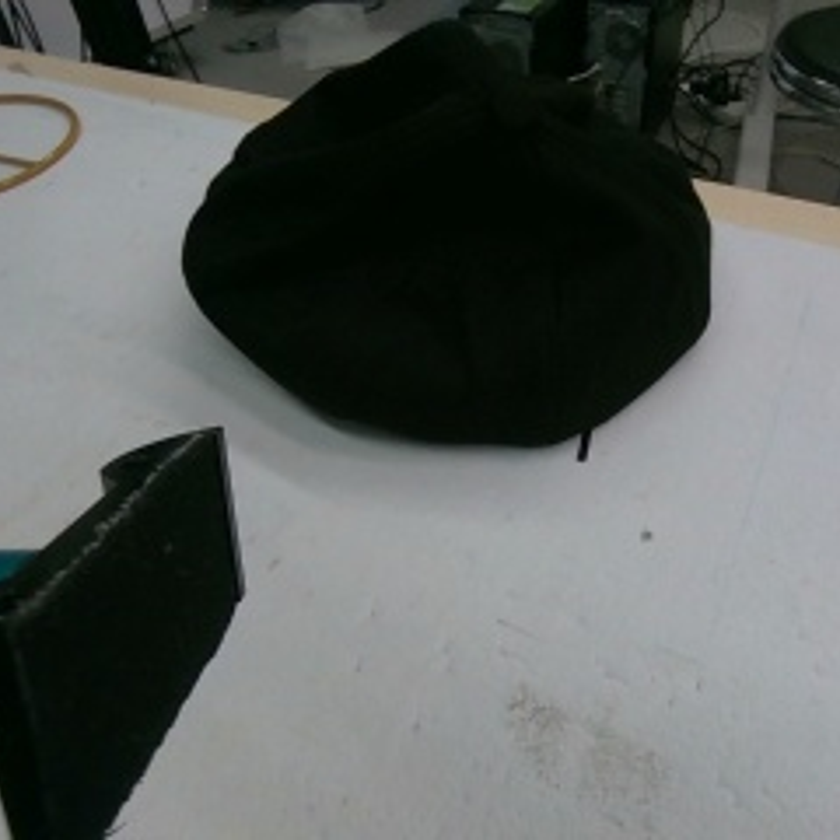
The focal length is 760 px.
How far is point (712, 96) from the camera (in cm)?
191.1
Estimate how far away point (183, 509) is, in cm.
7.9
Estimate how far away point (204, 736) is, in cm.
22.7
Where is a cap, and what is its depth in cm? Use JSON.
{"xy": [456, 239], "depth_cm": 28.9}
